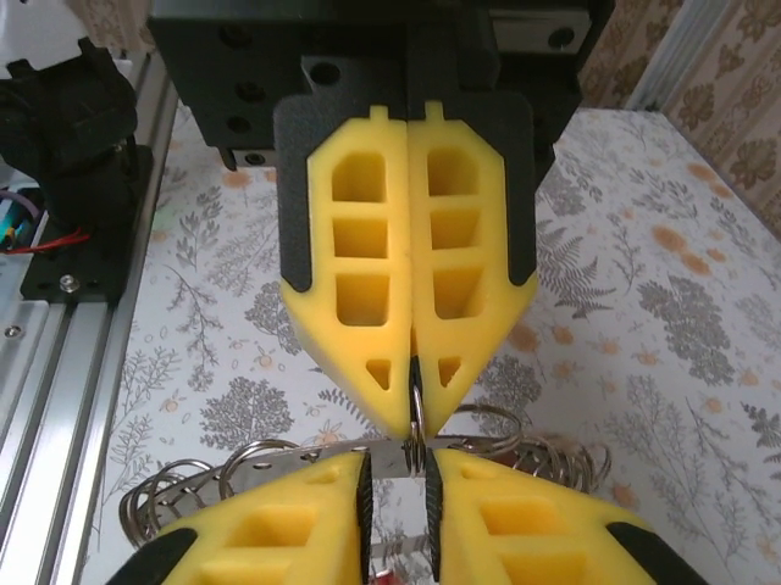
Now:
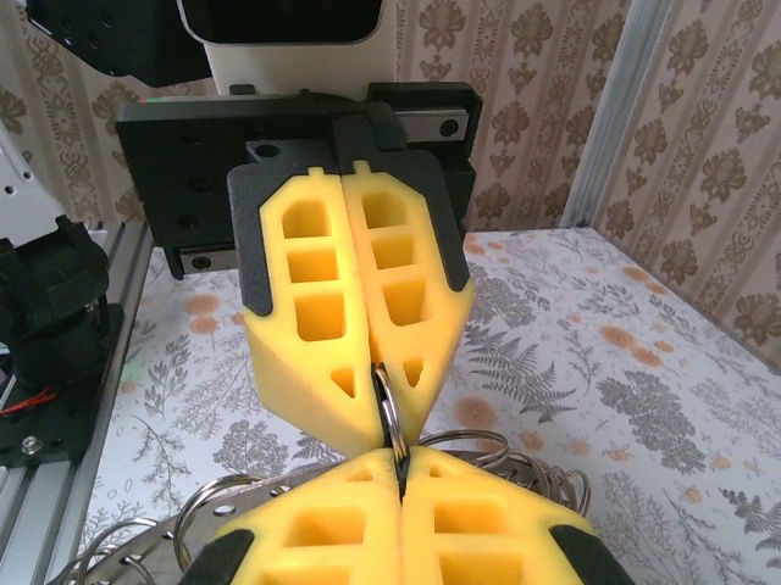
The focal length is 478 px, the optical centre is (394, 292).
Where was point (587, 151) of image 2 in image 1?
[680, 17]
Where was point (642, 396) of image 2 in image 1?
[682, 304]
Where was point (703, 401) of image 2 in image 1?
[745, 316]
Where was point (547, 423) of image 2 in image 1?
[580, 319]
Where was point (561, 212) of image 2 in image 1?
[631, 91]
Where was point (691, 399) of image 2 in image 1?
[733, 312]
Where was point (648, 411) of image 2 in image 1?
[686, 319]
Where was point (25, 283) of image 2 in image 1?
[48, 113]
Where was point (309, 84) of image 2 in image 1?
out of view
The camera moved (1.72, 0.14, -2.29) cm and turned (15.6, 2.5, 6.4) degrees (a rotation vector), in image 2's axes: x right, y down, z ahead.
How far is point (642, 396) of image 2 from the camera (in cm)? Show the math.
Match in image 1: (682, 304)
Lens distortion: small
Without the rotation = (682, 304) rotated by (-15.6, -2.5, -6.4) degrees = (671, 404)
Parallax in x = 671 − 642 = 29 px
Pixels from centre = 671 − 394 = 277 px
Depth = (focal length × move right − pixels from centre × move ahead) / parallax = (478 × 1.72 − 277 × (-2.29)) / 29 = (822.16 − (-634.33)) / 29 = 1456.49 / 29 = 50.2 cm
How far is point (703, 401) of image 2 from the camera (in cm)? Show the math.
Match in image 1: (745, 316)
Lens distortion: small
Without the rotation = (745, 316) rotated by (-15.6, -2.5, -6.4) degrees = (735, 409)
Parallax in x = 735 − 703 = 32 px
Pixels from centre = 735 − 394 = 341 px
Depth = (focal length × move right − pixels from centre × move ahead) / parallax = (478 × 1.72 − 341 × (-2.29)) / 32 = (822.16 − (-780.89)) / 32 = 1603.05 / 32 = 50.1 cm
